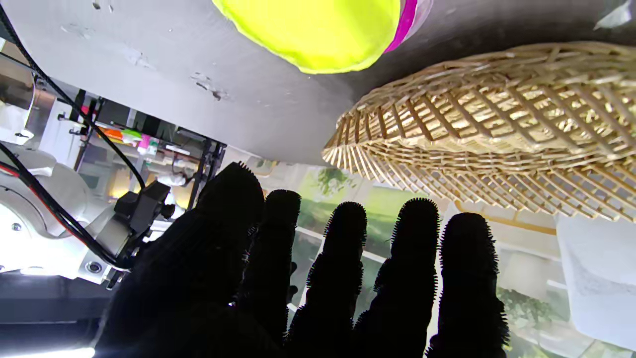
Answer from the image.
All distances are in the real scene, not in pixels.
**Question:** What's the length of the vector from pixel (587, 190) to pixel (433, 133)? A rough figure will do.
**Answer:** About 20 cm.

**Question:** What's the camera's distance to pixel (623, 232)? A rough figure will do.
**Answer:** Looks like 39 cm.

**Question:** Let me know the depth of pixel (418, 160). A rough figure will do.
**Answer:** 38 cm, roughly.

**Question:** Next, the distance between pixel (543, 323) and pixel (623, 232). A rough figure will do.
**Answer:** Approximately 18 cm.

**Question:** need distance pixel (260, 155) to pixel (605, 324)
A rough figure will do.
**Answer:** Around 98 cm, point to point.

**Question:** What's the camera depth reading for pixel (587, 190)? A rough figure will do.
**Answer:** Depth: 25 cm.

